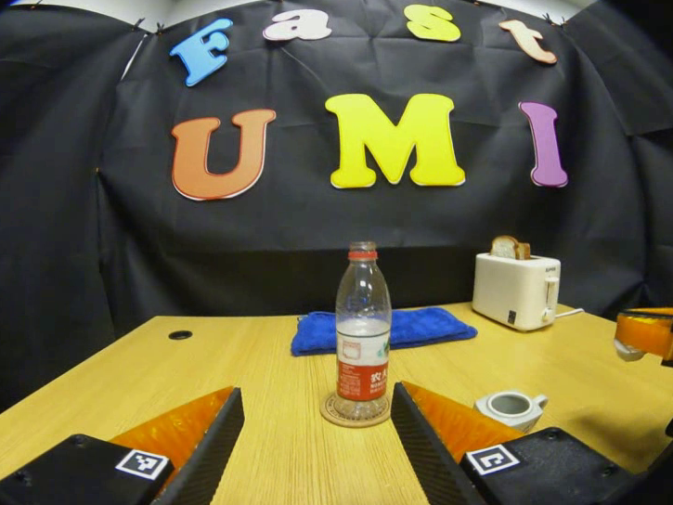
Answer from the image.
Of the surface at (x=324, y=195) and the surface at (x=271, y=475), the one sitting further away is the surface at (x=324, y=195).
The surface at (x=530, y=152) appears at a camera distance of 663 mm.
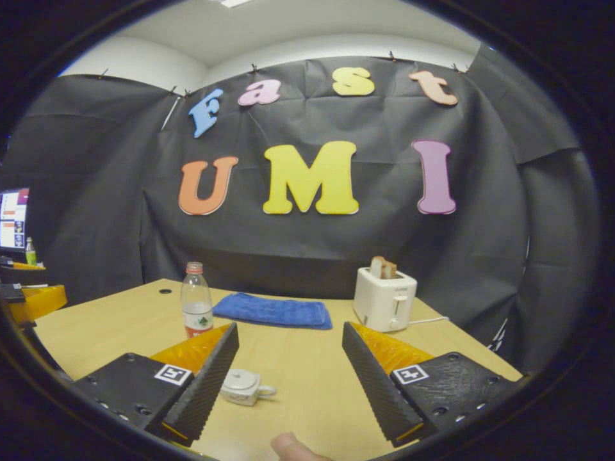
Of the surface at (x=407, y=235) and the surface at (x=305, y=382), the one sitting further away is the surface at (x=407, y=235).
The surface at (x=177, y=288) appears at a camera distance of 713 mm.
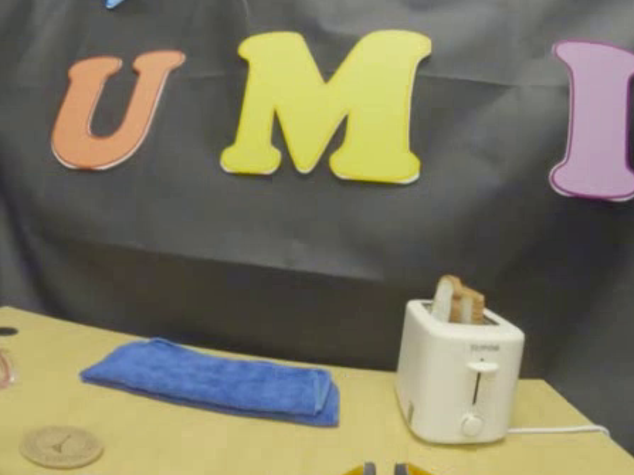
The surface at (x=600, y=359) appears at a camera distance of 614 mm.
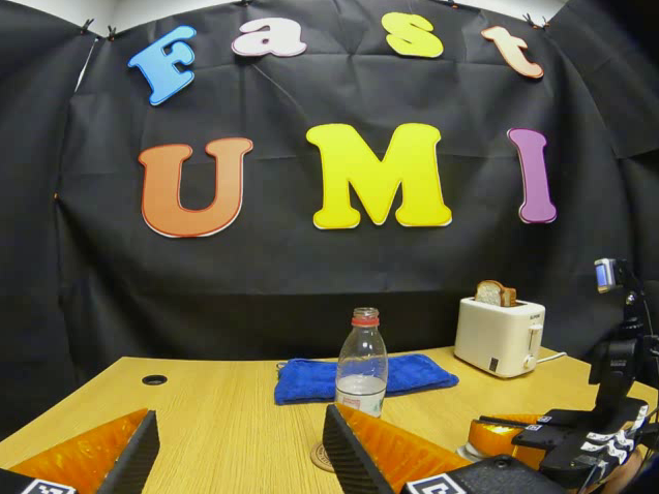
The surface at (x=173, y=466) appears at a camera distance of 272 mm.
